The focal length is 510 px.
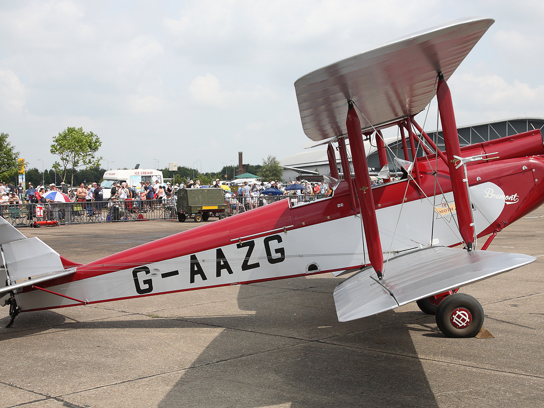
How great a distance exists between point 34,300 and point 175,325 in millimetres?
1741

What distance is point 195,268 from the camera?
20.8ft

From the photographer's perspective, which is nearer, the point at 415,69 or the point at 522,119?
the point at 415,69

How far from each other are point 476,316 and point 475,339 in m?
0.26

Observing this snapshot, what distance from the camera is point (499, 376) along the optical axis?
4.37m

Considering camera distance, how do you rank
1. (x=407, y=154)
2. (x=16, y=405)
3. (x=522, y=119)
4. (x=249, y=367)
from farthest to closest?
(x=522, y=119) > (x=407, y=154) > (x=249, y=367) > (x=16, y=405)

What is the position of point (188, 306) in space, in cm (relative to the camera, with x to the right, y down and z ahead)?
(-124, 152, 759)

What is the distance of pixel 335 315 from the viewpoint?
269 inches

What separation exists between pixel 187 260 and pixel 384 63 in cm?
326

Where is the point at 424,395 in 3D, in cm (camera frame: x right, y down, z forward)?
(120, 150, 400)

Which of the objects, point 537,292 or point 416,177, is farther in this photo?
point 537,292

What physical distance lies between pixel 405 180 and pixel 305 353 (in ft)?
8.80

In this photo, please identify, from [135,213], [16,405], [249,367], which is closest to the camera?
[16,405]

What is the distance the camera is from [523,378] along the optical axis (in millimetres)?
4311

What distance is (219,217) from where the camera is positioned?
2580cm

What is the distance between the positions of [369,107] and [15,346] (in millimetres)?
4944

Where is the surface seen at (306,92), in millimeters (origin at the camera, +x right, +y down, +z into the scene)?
(343, -1100, 5115)

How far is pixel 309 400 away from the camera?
3.96 meters

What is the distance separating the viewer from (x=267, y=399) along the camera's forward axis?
3.99 m

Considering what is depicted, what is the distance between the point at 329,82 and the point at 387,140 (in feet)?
20.4

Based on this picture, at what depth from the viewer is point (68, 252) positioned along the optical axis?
45.6ft

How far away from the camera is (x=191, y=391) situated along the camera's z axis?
418 centimetres
